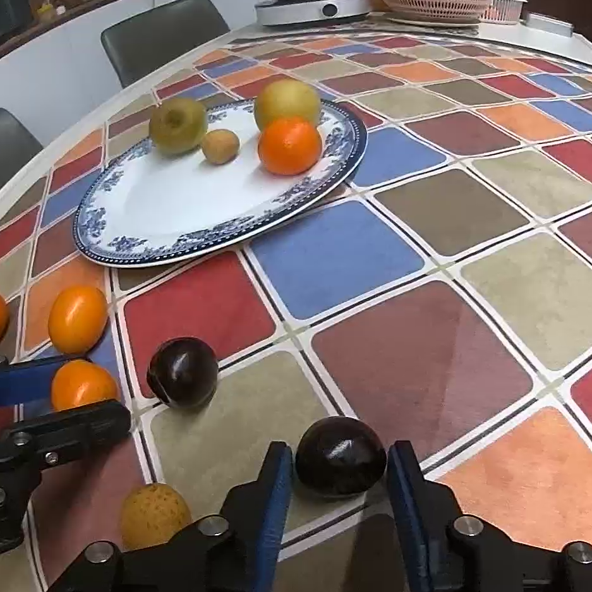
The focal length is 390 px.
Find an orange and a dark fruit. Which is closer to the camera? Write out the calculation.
Orange: at (289, 148), depth: about 21.0 cm
Dark fruit: at (338, 455), depth: about 11.4 cm
Compare the depths: 11.4 < 21.0
Closer: dark fruit
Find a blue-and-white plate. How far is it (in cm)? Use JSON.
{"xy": [152, 210], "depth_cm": 22.9}
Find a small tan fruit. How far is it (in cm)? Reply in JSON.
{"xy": [219, 144], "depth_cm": 23.9}
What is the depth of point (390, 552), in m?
0.114
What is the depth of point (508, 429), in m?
0.133
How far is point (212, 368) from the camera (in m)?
0.140
